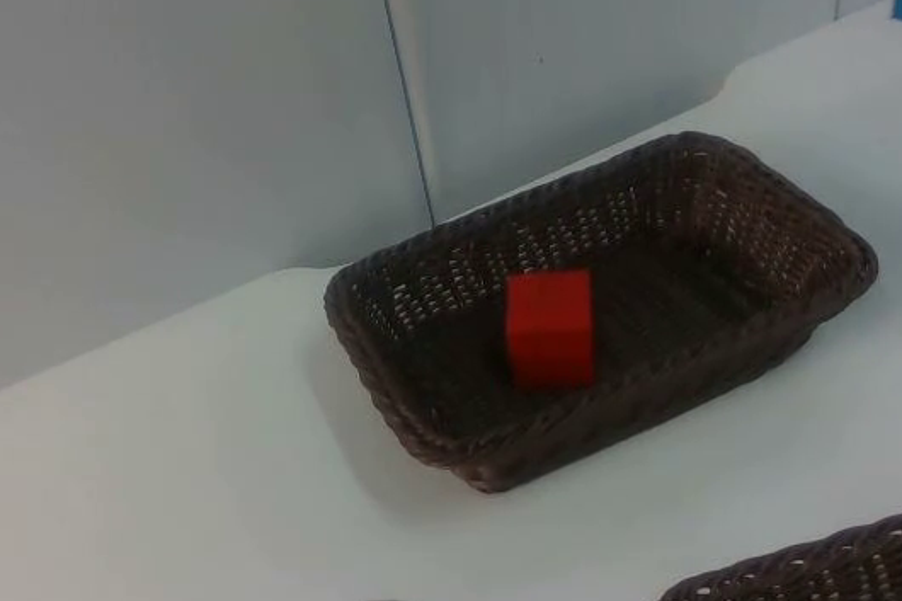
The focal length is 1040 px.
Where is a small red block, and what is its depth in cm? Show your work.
Position in the image: (550, 324)
Edges: (546, 273), (552, 387)
Size in the image = √((552 − 546)² + (387 − 273)²) = 114 px
Real size ≈ 6.8 cm
Depth = focal length × real size ÷ size in the image = 1040 × 6.8 ÷ 114 = 62.0 cm
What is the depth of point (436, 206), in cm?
82.8
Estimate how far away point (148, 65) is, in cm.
65.4
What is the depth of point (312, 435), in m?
0.664
